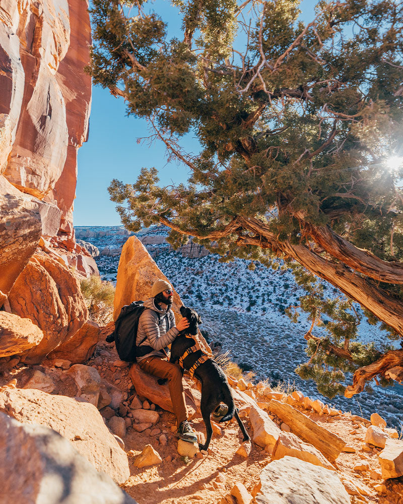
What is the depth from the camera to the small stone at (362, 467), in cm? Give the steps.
Opposite edges: (353, 467), (369, 465)
Real size parallel to the image plane ≈ 19.8 cm
Size in the image = √((369 - 353)² + (467 - 465)²) = 16 px
Focal length ≈ 270 px
Distance = focal length × real size / size in the image = 270 × 19.8 / 16 = 334.1 cm
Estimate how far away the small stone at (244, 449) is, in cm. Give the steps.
Opposite edges: (244, 441), (244, 458)
Real size parallel to the image plane ≈ 17.5 cm
Size in the image = 458 - 441 = 17 px
Distance = focal length × real size / size in the image = 270 × 17.5 / 17 = 277.9 cm
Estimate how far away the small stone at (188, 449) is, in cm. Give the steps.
Opposite edges: (177, 445), (198, 450)
Real size parallel to the image plane ≈ 20.9 cm
Size in the image = √((198 - 177)² + (450 - 445)²) = 22 px
Distance = focal length × real size / size in the image = 270 × 20.9 / 22 = 256.5 cm
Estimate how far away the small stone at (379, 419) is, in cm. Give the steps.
Opposite edges: (370, 421), (385, 421)
Real size parallel to the image plane ≈ 29.2 cm
Size in the image = 385 - 370 = 15 px
Distance = focal length × real size / size in the image = 270 × 29.2 / 15 = 525.6 cm
